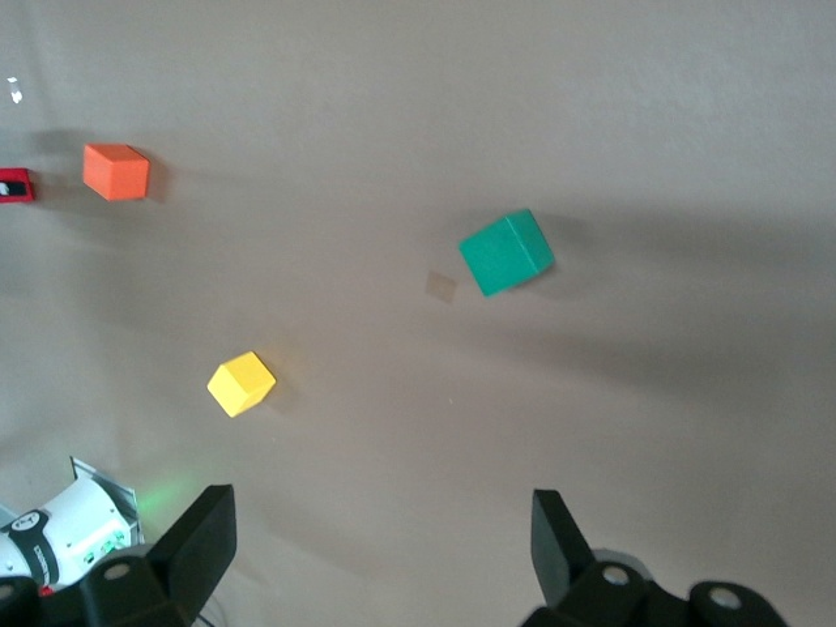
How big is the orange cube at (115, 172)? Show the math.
Actual span ~ 7.4 cm
Edge pixels: (84, 172), (148, 172)
Span in the image = 148 - 84 = 64 px
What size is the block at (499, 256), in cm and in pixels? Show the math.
Actual span ~ 6.5 cm
Edge pixels: (471, 272), (543, 234)
Span in the image = sqrt((543 - 471)**2 + (272 - 234)**2) = 81 px
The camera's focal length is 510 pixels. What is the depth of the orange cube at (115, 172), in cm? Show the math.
Depth = focal length * actual span / span in the image = 510 * 7.4 / 64 = 59.0 cm
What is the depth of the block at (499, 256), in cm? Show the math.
Depth = focal length * actual span / span in the image = 510 * 6.5 / 81 = 40.9 cm
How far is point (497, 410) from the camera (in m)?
0.479
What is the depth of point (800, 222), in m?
0.328
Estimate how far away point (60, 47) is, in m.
0.634
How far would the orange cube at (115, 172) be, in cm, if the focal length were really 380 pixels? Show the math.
Depth = focal length * actual span / span in the image = 380 * 7.4 / 64 = 43.9 cm
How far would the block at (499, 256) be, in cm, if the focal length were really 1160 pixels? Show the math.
Depth = focal length * actual span / span in the image = 1160 * 6.5 / 81 = 93.1 cm
